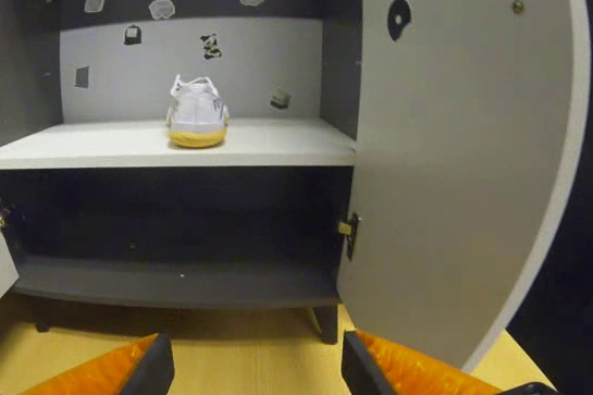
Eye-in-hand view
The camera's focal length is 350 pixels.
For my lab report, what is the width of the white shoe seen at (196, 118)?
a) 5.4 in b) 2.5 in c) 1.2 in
b) 2.5 in
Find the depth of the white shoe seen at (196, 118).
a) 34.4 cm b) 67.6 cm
a) 34.4 cm
